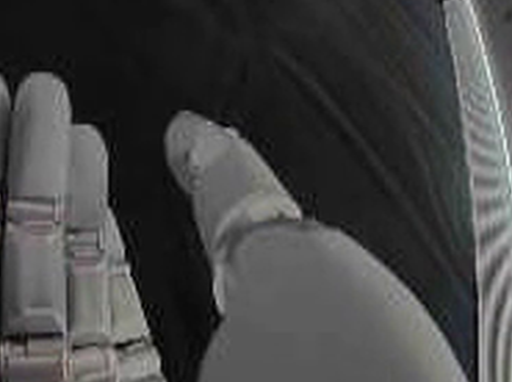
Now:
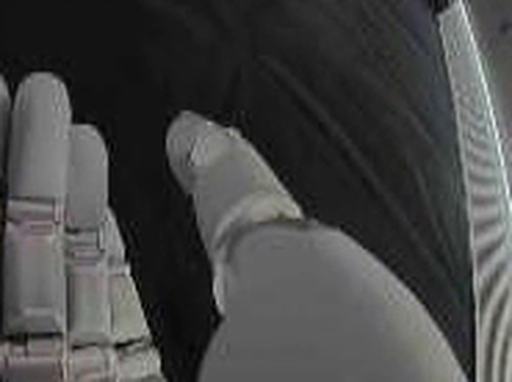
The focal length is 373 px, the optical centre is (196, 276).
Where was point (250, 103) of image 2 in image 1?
[255, 98]
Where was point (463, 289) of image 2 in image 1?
[467, 280]
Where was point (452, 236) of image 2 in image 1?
[456, 227]
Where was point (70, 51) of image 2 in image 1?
[73, 48]
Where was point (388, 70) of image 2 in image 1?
[394, 60]
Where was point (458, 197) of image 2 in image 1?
[461, 188]
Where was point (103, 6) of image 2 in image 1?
[113, 0]
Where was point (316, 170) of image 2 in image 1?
[324, 161]
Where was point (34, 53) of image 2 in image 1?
[45, 50]
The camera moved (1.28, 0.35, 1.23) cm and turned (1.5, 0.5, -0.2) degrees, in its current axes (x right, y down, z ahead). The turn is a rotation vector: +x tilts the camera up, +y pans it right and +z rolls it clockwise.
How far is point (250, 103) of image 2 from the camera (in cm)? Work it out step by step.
Match in image 1: (255, 98)
Lens distortion: too large to triangulate
Estimated depth ≈ 77.0 cm
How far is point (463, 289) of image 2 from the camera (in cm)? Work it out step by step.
Match in image 1: (467, 280)
Lens distortion: too large to triangulate
Estimated depth ≈ 110.6 cm
